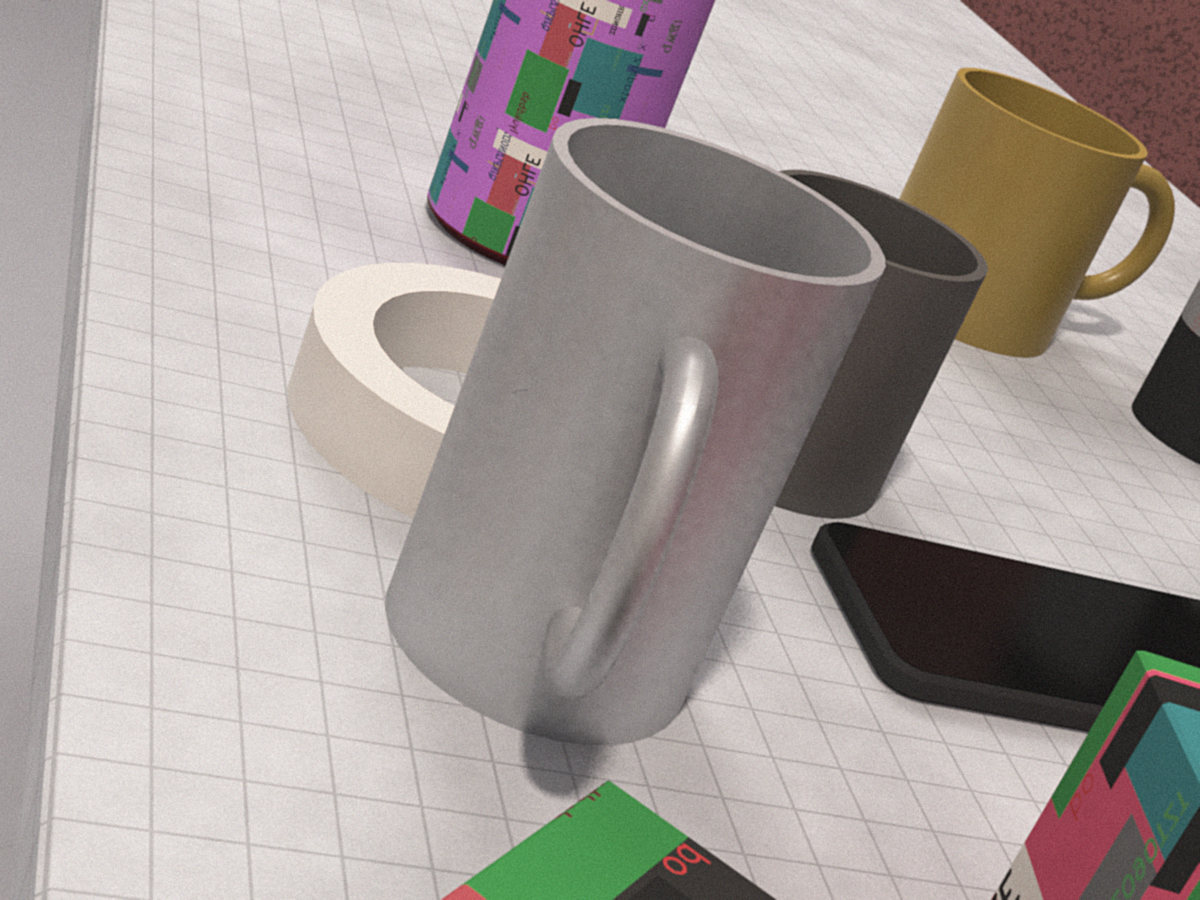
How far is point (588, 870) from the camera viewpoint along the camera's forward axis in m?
0.310

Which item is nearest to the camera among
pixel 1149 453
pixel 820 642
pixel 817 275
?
pixel 817 275

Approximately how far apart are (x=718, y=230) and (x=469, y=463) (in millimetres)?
78

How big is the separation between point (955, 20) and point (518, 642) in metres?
0.995

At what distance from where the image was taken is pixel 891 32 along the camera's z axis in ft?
3.841

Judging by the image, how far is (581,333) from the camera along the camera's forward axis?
35.8 centimetres

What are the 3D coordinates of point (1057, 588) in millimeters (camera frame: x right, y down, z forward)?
(127, 38, 526)

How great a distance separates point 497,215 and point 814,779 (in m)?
0.250

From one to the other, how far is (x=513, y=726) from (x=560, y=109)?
25.1 centimetres

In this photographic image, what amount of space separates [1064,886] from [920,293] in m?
0.216

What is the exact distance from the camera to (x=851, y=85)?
1007 millimetres

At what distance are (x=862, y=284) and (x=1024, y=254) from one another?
0.347 metres

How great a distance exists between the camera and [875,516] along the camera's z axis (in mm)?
545

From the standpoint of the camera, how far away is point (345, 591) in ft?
1.356

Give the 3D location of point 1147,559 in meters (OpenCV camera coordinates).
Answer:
(0.170, 0.034, 0.589)

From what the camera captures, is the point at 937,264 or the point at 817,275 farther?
the point at 937,264

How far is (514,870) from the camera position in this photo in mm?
303

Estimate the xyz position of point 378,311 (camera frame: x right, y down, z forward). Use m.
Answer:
(-0.057, -0.036, 0.490)

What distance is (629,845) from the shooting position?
320 mm

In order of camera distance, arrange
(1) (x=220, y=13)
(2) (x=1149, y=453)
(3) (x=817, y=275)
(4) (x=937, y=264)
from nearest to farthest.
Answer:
(3) (x=817, y=275) → (4) (x=937, y=264) → (2) (x=1149, y=453) → (1) (x=220, y=13)

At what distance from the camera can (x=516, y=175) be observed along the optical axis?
0.594 meters

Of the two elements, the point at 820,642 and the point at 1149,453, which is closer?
the point at 820,642
